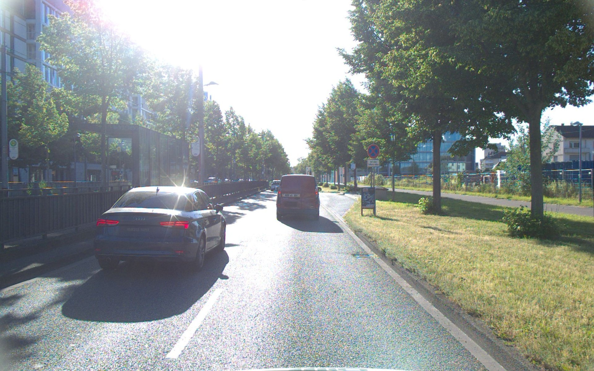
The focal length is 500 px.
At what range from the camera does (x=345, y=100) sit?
52.7 metres

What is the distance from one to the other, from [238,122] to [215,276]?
119 ft

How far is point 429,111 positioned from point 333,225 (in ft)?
20.6

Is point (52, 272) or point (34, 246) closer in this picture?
point (52, 272)

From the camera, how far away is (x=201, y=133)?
29174 mm

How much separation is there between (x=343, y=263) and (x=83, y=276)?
4.62 m

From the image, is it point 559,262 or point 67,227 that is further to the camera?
point 67,227

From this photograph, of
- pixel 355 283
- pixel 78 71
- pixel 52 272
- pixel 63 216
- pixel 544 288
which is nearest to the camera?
pixel 544 288

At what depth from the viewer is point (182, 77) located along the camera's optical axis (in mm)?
22371

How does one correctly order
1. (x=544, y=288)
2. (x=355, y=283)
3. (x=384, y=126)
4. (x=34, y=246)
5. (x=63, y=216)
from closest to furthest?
(x=544, y=288)
(x=355, y=283)
(x=34, y=246)
(x=63, y=216)
(x=384, y=126)

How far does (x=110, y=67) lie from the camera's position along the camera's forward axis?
46.9 ft

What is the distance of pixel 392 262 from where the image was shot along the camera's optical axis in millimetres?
9763

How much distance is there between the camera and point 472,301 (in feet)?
18.9

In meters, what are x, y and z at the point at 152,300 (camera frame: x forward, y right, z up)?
(6.47, -1.93, -1.47)

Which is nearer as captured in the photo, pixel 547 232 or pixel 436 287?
pixel 436 287

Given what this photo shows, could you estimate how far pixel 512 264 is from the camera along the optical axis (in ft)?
27.2

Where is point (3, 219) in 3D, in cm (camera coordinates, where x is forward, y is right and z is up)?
(832, -496, -58)

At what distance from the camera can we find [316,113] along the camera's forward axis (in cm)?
6371

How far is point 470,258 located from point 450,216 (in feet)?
42.5

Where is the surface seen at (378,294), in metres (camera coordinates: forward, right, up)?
(7.07, 1.08, -1.51)

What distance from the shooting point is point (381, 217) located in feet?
62.8

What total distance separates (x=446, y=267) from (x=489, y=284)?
4.40ft

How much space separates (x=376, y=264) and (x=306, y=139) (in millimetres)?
65102
